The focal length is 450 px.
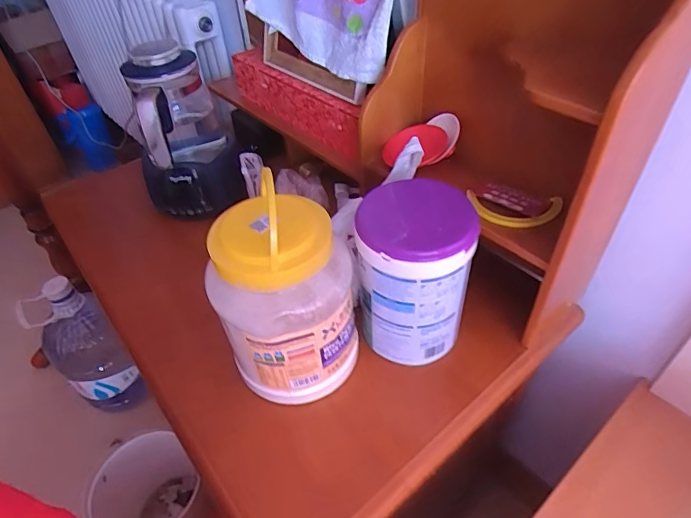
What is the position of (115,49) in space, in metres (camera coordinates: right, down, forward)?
(-0.903, -0.820, 1.767)

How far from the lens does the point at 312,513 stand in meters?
0.620

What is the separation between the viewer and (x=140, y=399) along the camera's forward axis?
130.9 cm

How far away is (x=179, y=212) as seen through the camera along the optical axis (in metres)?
0.801

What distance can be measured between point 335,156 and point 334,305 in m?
0.371

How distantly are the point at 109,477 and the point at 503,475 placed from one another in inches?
34.89

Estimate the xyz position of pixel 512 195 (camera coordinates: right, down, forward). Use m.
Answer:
(0.214, -0.081, 0.576)

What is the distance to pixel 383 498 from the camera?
0.458 m

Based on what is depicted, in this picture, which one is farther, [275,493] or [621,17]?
[275,493]

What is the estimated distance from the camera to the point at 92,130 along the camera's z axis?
2301 mm

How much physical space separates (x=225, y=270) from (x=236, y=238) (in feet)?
0.107

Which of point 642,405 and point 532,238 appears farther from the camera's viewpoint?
point 642,405

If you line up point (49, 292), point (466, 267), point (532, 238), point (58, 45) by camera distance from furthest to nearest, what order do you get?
point (58, 45) → point (49, 292) → point (532, 238) → point (466, 267)

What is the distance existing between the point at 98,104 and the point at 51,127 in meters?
0.267

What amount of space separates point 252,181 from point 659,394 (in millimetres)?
647

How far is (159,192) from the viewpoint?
3.010 ft

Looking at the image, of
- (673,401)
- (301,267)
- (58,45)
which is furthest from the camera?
(58,45)

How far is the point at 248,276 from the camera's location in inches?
16.21

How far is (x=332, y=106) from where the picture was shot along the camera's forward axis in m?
0.702

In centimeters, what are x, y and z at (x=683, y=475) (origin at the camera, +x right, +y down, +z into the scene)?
(41.3, 26.4, 54.7)

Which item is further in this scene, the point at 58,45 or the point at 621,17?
the point at 58,45

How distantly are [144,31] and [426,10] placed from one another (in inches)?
44.25

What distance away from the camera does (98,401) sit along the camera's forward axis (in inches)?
49.91
